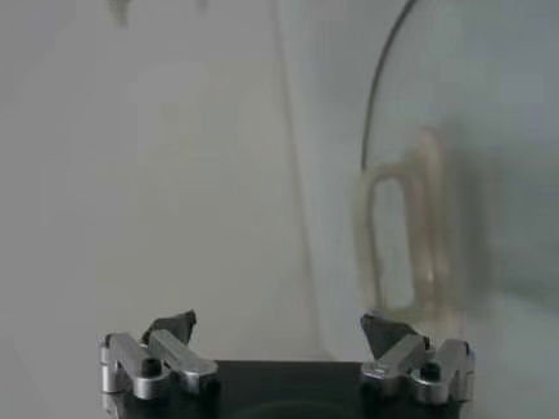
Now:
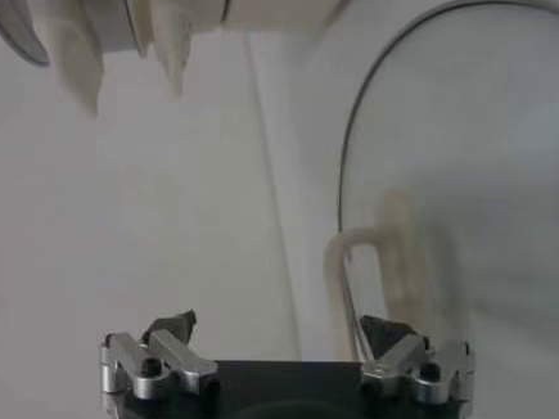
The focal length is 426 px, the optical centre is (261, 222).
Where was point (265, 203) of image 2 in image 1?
[284, 140]
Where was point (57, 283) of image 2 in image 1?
[85, 212]
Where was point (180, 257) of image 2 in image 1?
[201, 191]
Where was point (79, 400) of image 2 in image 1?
[105, 322]
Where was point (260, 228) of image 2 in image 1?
[279, 164]
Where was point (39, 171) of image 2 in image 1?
[67, 104]
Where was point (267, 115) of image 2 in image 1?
[289, 50]
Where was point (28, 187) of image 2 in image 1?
[57, 119]
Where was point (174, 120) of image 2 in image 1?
[196, 55]
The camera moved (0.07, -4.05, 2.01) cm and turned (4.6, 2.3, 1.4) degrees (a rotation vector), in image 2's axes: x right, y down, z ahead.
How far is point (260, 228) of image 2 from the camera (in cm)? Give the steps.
Same point in image 1: (279, 164)
Lens distortion: small
Without the rotation = (279, 164) rotated by (-4.6, -2.3, -1.4) degrees = (261, 198)
Disparity in y = 198 - 228 = -30 px
Pixels from centre = 198 - 222 = -24 px
Depth = (focal length * move down - pixels from centre * move ahead) / disparity = (426 * (-4.05) - (-24) * 2.01) / (-30) = (-1725.3 - (-48.24)) / (-30) = -1677.06 / (-30) = 55.9 cm
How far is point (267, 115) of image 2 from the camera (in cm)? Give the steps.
Same point in image 1: (289, 50)
Lens distortion: small
Without the rotation = (289, 50) rotated by (-4.6, -2.3, -1.4) degrees = (268, 88)
Disparity in y = 88 - 115 = -27 px
Pixels from centre = 88 - 222 = -134 px
Depth = (focal length * move down - pixels from centre * move ahead) / disparity = (426 * (-4.05) - (-134) * 2.01) / (-27) = (-1725.3 - (-269.34)) / (-27) = -1455.96 / (-27) = 53.9 cm
